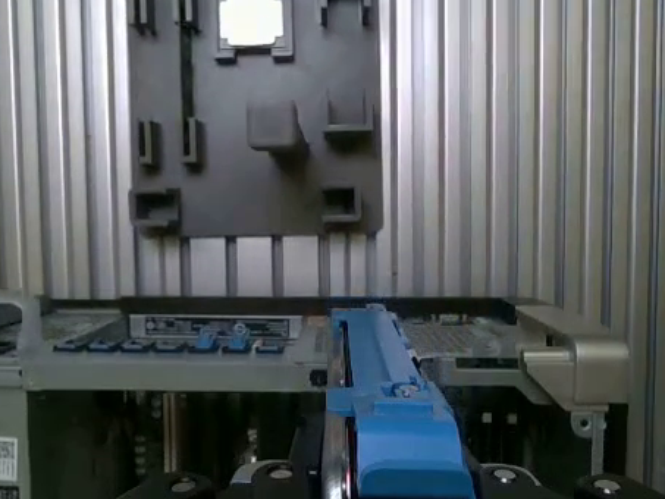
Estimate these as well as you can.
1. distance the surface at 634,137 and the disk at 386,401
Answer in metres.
Best guess: 0.461 metres.
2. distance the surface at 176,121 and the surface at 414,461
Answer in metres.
Best guess: 0.426 metres.
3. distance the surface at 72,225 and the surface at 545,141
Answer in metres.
Best guess: 0.405 metres.
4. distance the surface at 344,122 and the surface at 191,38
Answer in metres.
Best guess: 0.142 metres.
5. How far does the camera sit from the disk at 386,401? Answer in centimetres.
Maybe 10.9 centimetres.
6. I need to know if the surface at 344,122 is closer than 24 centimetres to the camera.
no
